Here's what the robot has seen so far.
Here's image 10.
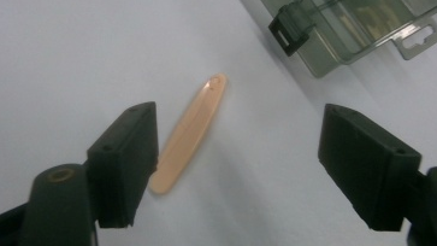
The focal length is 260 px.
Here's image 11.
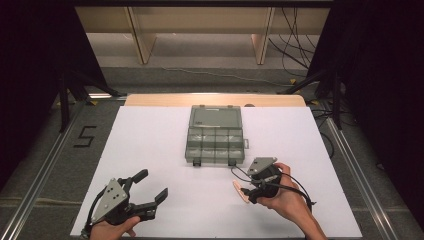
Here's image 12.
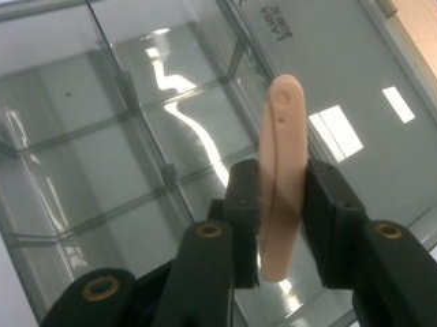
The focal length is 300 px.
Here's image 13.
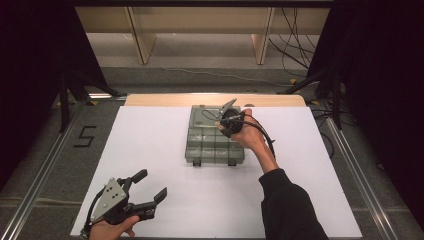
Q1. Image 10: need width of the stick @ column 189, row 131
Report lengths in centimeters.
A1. I'd estimate 1.8 centimeters.

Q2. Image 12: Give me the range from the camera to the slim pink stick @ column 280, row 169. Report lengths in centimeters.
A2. Close to 8.6 centimeters.

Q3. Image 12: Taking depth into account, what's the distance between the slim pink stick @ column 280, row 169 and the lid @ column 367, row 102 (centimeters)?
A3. About 14.9 centimeters.

